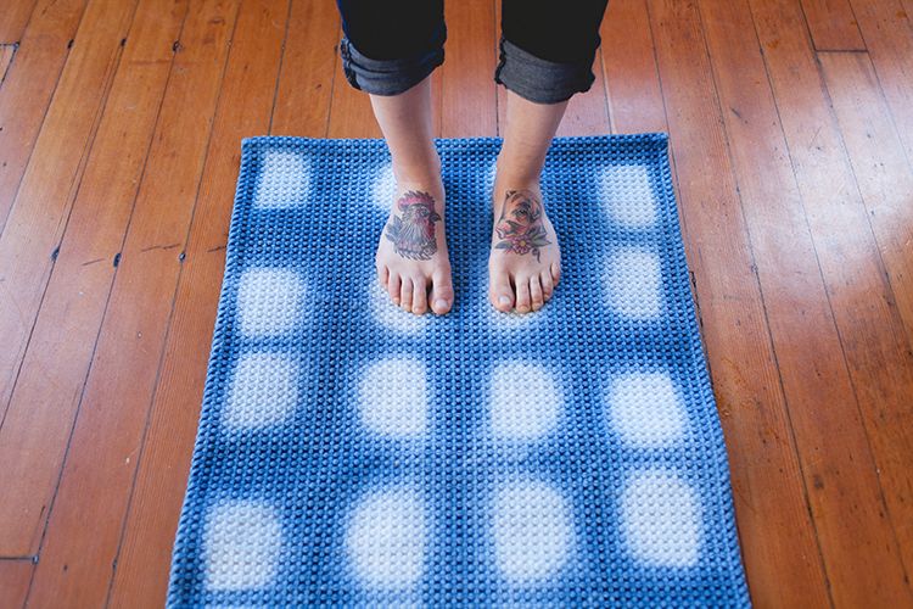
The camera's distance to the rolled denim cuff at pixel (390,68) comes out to 96.0cm.
